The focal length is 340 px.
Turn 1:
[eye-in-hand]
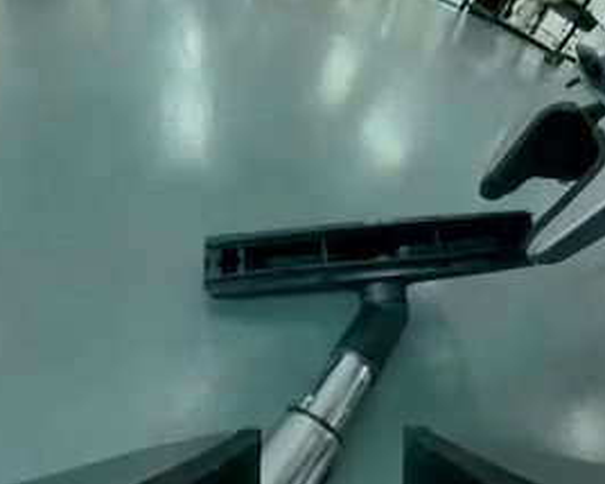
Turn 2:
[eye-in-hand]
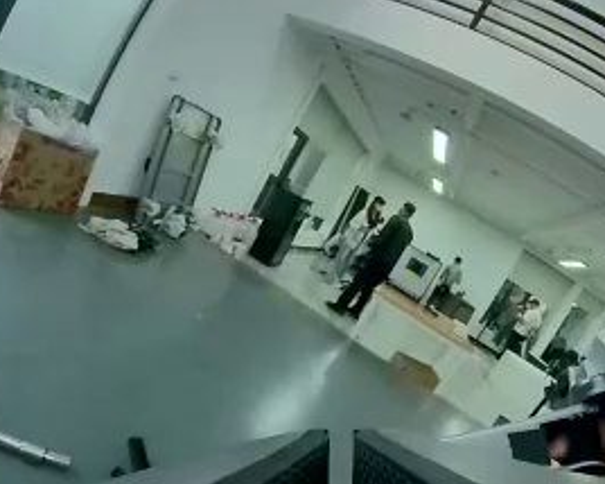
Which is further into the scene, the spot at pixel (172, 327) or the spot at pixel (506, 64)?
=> spot at pixel (506, 64)
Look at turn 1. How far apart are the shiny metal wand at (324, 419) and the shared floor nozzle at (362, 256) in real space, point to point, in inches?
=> 4.9
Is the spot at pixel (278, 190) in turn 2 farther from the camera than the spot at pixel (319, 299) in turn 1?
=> yes
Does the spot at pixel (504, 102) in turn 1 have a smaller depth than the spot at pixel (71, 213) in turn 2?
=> yes
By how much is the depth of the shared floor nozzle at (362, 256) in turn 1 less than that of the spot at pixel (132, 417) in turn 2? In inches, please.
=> 30.0
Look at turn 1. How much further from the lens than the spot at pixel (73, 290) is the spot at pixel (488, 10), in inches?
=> 85.6
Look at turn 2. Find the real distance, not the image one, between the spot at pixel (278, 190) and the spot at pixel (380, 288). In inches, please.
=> 87.7
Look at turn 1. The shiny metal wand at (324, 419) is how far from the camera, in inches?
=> 7.6
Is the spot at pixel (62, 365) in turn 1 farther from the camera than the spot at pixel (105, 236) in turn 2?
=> no
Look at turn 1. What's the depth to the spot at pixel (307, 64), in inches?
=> 24.4
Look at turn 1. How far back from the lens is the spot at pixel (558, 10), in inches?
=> 87.9
